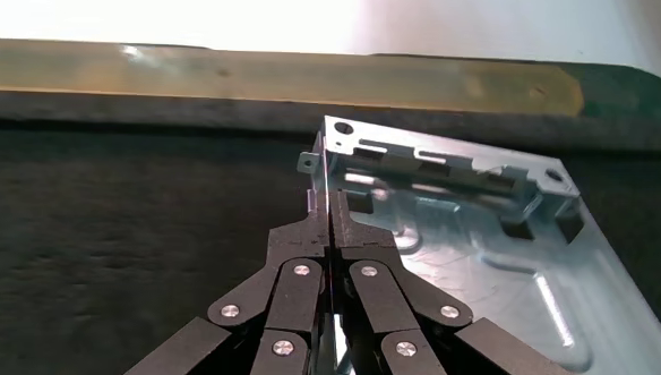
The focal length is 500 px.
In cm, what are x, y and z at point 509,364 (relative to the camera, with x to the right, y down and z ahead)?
(3.1, 3.1, 8.7)

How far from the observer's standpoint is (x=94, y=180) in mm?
260

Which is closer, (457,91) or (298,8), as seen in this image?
(457,91)

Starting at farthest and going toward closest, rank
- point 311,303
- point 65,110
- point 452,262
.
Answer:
point 65,110, point 452,262, point 311,303

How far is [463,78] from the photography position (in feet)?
1.051

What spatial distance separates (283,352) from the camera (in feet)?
0.284

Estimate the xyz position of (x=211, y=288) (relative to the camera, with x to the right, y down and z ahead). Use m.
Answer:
(-0.059, 0.049, 0.237)

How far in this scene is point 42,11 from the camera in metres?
0.368

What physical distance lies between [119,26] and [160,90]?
11.3 cm

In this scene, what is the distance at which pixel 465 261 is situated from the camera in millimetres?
196

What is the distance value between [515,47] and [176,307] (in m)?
0.293

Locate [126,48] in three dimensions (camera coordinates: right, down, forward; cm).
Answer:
(-13.1, -8.9, 30.9)

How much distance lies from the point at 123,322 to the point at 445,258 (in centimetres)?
14.9

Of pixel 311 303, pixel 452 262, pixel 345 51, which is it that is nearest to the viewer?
pixel 311 303

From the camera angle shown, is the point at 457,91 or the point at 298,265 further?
the point at 457,91

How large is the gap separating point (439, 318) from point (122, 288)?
183 mm

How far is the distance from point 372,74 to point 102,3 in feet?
0.741

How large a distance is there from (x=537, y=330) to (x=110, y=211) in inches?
8.14

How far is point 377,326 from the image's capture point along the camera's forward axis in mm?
95

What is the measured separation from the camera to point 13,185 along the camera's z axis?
0.255 metres

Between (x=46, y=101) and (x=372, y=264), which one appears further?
(x=46, y=101)

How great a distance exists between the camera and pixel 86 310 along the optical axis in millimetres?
226

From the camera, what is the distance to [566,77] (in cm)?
33.0
